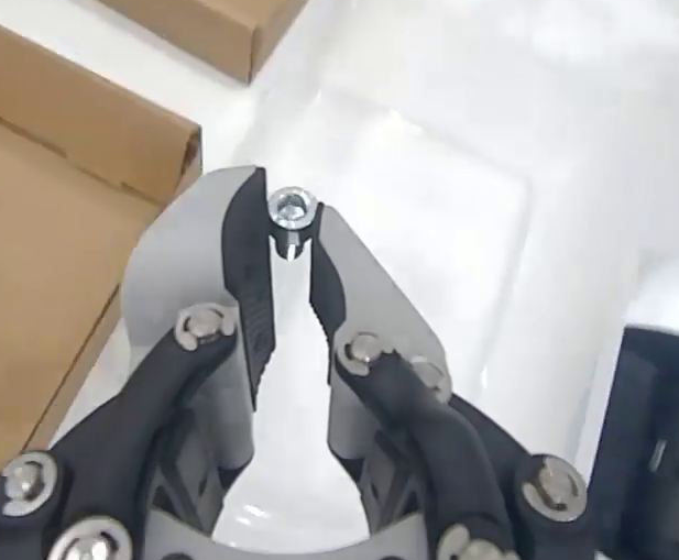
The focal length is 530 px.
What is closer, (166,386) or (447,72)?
(166,386)

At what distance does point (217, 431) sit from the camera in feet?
0.32

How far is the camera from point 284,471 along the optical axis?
1.052 ft

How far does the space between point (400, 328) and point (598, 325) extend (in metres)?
0.31

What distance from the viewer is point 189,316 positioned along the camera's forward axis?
0.09m

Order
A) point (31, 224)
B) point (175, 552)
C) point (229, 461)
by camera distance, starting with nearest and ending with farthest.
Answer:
point (175, 552), point (229, 461), point (31, 224)

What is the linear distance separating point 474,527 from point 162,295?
6.4 centimetres

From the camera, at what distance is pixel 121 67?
322mm

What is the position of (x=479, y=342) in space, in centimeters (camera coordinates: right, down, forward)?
(8.8, 3.9, 36.1)

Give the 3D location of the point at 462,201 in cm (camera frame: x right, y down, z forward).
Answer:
(8.3, -5.4, 37.2)

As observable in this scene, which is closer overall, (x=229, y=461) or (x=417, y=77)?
(x=229, y=461)

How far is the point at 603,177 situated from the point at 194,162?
0.29 metres

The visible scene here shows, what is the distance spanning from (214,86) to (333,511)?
27.7 cm

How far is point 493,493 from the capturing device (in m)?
0.07

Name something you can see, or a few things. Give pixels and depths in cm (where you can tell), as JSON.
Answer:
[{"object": "small silver bolt", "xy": [288, 210], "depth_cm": 13.4}, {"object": "clear tray", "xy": [444, 182]}]

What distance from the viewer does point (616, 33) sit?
408mm

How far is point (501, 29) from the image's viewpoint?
391mm

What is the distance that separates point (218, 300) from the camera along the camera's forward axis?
10.0 cm
